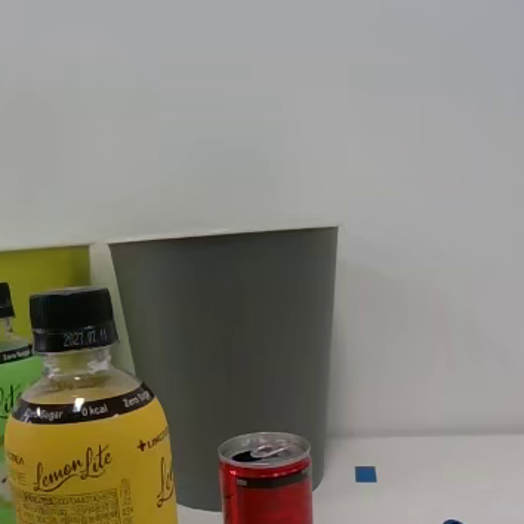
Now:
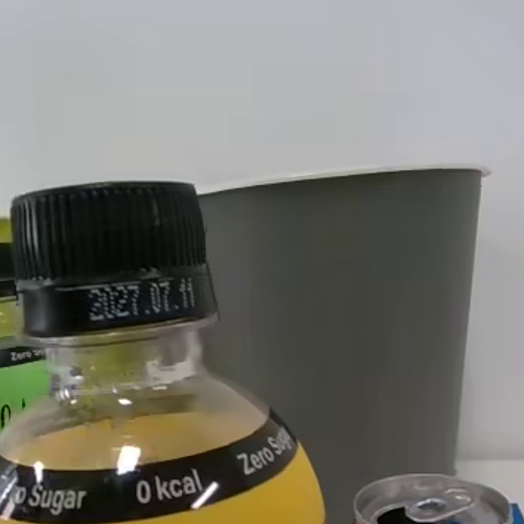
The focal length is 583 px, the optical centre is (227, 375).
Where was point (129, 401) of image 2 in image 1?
[79, 378]
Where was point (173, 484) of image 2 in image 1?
[96, 409]
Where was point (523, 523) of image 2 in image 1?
[374, 479]
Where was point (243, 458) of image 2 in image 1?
[125, 400]
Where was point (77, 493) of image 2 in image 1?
[59, 413]
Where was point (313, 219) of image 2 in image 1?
[209, 262]
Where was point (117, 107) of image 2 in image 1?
[70, 154]
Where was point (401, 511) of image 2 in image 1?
[248, 453]
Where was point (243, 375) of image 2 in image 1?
[164, 370]
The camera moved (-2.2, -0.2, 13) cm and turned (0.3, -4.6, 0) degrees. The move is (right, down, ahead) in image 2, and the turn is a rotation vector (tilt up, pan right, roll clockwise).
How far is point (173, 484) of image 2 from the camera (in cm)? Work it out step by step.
In image 1: (96, 409)
Lens distortion: small
With the camera's turn undone = (96, 409) rotated by (-0.3, 4.6, 0) degrees = (144, 412)
Parallax in y = 412 − 484 = -72 px
Pixels from centre = 412 − 375 = 37 px
Depth = (focal length × move down − pixels from centre × move ahead) / parallax = (583 × (-0.2) − 37 × 13) / (-72) = (-116.6 − 481) / (-72) = -597.6 / (-72) = 8.3 cm
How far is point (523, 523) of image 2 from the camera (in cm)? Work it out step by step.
In image 1: (374, 479)
Lens distortion: small
With the camera's turn undone = (374, 479) rotated by (-0.3, 4.6, 0) degrees = (425, 485)
Parallax in x = 425 − 523 = -98 px
Pixels from centre = 425 − 227 = 198 px
Depth = (focal length × move right − pixels from centre × move ahead) / parallax = (583 × (-2.2) − 198 × 13) / (-98) = (-1282.6 − 2574) / (-98) = -3856.6 / (-98) = 39.4 cm
